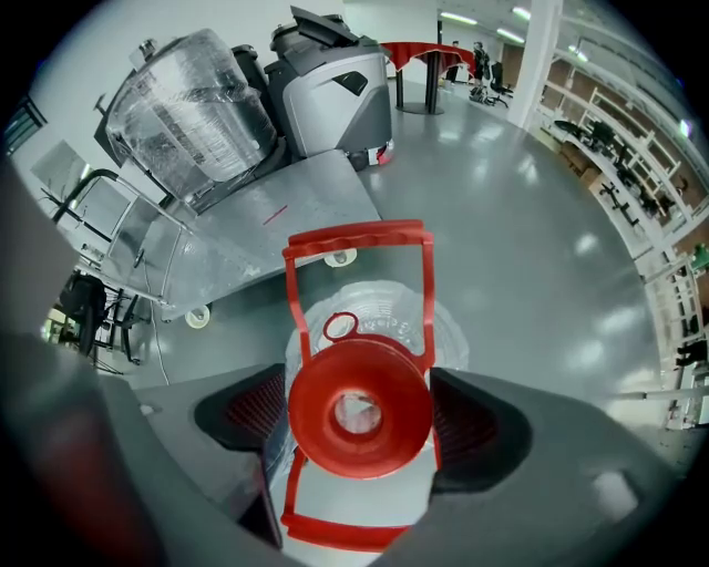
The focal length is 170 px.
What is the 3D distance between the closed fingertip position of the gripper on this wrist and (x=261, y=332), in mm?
649

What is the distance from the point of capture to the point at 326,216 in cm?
53.2

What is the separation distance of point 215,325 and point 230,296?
6.46 inches

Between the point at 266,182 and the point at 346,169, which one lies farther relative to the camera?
the point at 266,182

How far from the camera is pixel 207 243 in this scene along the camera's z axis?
0.626 m

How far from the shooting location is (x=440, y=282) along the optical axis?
0.590 metres

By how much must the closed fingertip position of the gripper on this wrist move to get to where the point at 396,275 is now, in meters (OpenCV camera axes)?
(0.156, -0.098, 0.510)

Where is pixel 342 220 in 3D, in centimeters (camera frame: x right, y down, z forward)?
(-4.3, -21.1, 51.1)

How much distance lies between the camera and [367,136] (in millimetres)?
696

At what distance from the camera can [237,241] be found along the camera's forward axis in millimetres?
575

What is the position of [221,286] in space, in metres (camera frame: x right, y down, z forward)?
(-0.487, -0.004, 0.509)

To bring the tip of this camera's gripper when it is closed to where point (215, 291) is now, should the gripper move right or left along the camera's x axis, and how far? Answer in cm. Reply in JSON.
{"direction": "left", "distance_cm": 50.5}

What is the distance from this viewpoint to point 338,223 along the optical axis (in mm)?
511

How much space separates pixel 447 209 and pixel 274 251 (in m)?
0.772

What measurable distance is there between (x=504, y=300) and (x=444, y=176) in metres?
0.741

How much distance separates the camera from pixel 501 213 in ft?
2.167

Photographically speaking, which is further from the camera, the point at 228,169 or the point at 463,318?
the point at 228,169

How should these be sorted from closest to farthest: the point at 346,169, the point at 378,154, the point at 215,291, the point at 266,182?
the point at 215,291 → the point at 346,169 → the point at 266,182 → the point at 378,154

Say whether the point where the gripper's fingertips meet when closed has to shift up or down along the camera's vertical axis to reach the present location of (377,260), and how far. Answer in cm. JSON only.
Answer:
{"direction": "up", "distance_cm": 15.7}

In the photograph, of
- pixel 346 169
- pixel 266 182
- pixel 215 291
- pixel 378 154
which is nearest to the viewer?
pixel 215 291

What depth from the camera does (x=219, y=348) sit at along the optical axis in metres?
0.620

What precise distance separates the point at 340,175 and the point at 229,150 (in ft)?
1.999

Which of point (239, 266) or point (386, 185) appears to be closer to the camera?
point (239, 266)

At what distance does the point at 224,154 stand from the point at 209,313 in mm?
816

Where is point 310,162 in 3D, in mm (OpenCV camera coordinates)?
(-228, -626, 710)

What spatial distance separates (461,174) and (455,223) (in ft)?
1.416

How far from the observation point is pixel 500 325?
1.631ft
